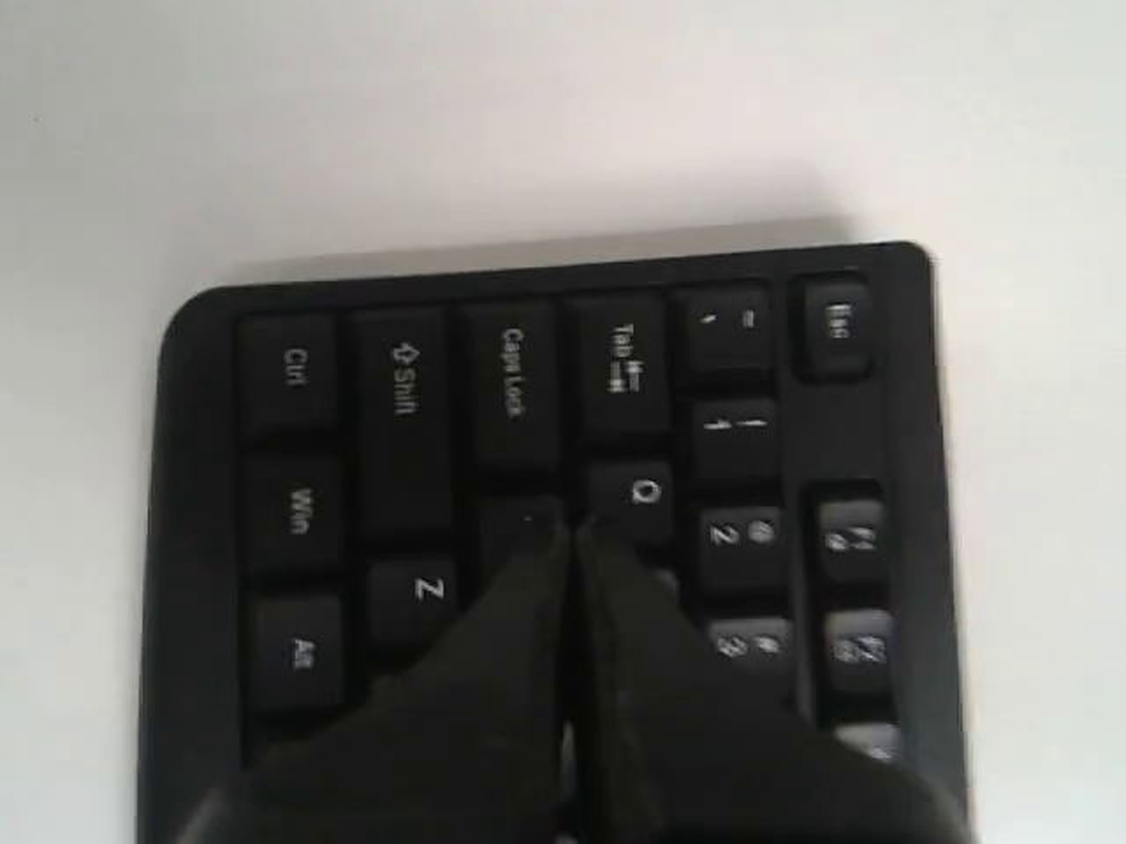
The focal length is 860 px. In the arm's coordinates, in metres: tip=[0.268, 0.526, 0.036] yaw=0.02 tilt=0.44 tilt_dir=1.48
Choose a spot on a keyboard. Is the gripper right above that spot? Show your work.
Keyboard: at (407, 387)
Going straight down, the gripper lands at: (552, 580)
Error right in the image ≈ -0.026 m
Error up in the image ≈ 0.036 m
Image right, in the arm's axes = (cos(yaw), sin(yaw)) = (cos(0.02), sin(0.02)) = (1.000, 0.020)
Image up, in the arm's axes = (-sin(yaw), cos(yaw)) = (-0.020, 1.000)
Move = error right × image right + error up × image up = -0.026 × (1.000, 0.020) + 0.036 × (-0.020, 1.000) = (-0.027, 0.035) m
Target = tip + move = (0.268, 0.526) + (-0.027, 0.035) = (0.241, 0.561) m
Length of the move = √((-0.027)² + 0.035²) = 0.044 m
Lined up (within 0.02 m)? 0.044 ≥ 0.02, so no
